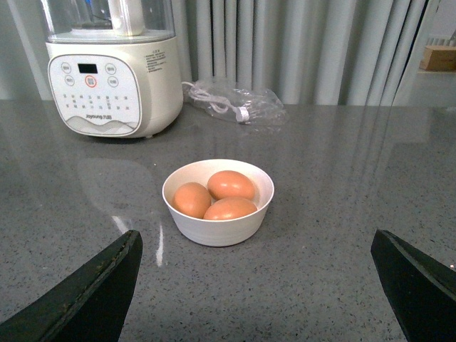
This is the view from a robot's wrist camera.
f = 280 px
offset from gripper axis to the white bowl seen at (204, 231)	3.1 centimeters left and 11.0 centimeters down
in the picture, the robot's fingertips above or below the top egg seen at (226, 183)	below
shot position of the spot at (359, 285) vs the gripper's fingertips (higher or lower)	lower
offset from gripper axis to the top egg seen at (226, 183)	1.0 centimeters left and 10.0 centimeters down
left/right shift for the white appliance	18.3 centimeters left
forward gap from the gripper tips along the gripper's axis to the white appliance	36.9 centimeters
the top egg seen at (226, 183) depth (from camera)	32.2 centimeters
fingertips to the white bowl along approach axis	12.8 centimeters
